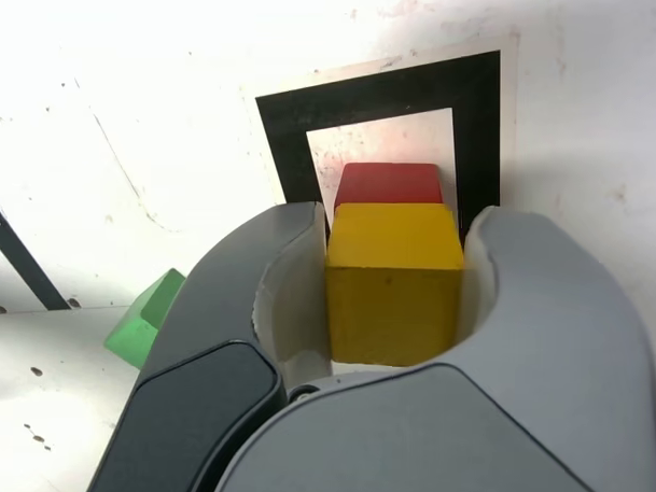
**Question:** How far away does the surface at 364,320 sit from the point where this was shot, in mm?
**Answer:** 122

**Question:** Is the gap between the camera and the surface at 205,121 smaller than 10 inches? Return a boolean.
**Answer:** true

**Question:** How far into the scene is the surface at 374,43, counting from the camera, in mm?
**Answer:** 160

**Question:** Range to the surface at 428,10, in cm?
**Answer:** 15.1

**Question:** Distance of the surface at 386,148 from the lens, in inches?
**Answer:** 7.2

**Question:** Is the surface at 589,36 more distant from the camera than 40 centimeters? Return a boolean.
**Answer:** false

